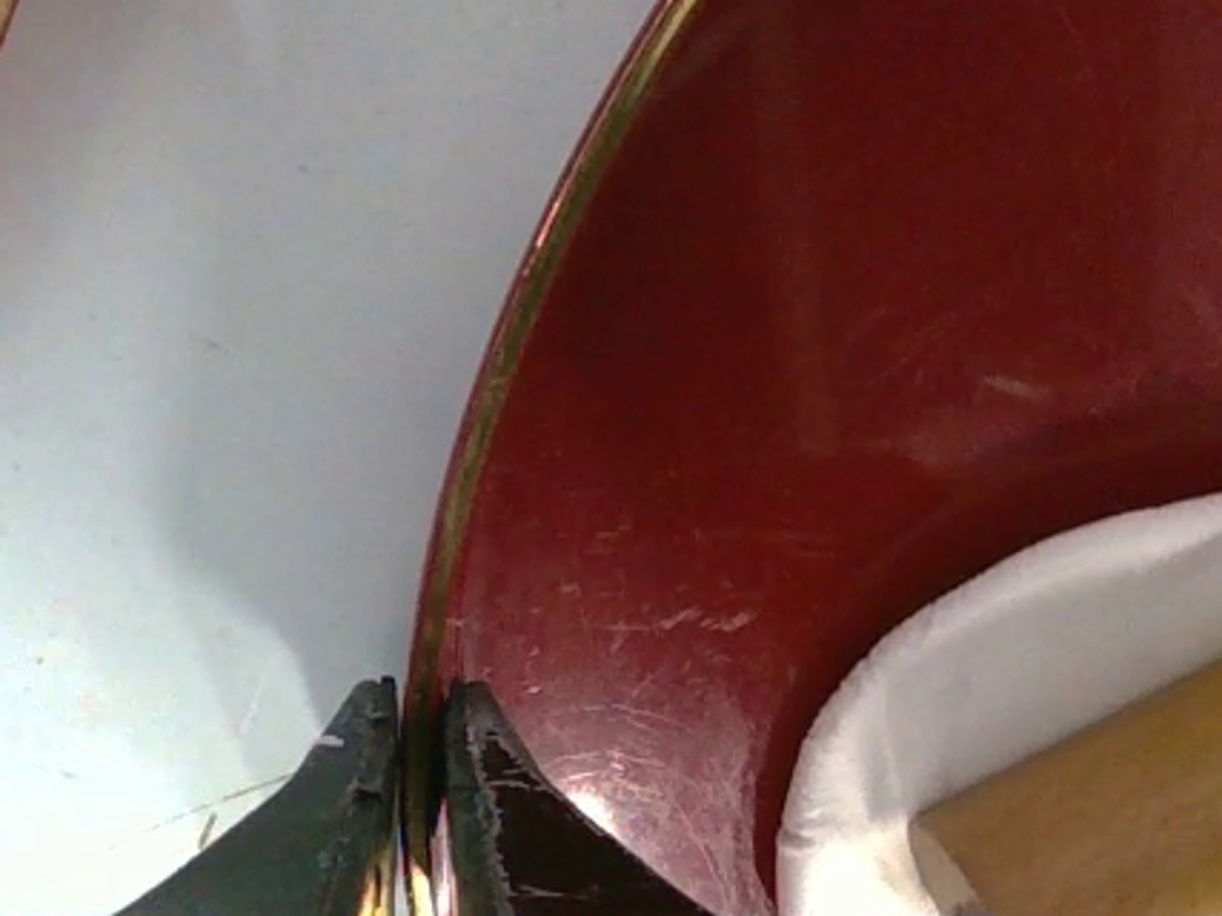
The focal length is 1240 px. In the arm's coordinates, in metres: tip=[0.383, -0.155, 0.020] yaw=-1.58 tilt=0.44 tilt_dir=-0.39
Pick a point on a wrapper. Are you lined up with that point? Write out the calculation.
Wrapper: at (1068, 656)
Going straight down, the gripper lands at: (415, 698)
Error right in the picture ≈ 0.084 m
Error up in the picture ≈ 0.001 m
Picture right, in the arm's axes = (cos(yaw), sin(yaw)) = (cos(-1.58), sin(-1.58)) = (-0.009, -1.000)
Picture up, in the arm's axes = (-sin(yaw), cos(yaw)) = (1.000, -0.009)
Move = error right * picture right + error up * picture up = 0.084 * (-0.009, -1.000) + 0.001 * (1.000, -0.009) = (0.000, -0.084) m
New position = tip + move = (0.383, -0.155) + (0.000, -0.084) = (0.383, -0.239) m
Distance to move = sqrt(0.000^2 + (-0.084)^2) = 0.084 m
Lined up (within 0.02 m)? 0.084 >= 0.02, so no
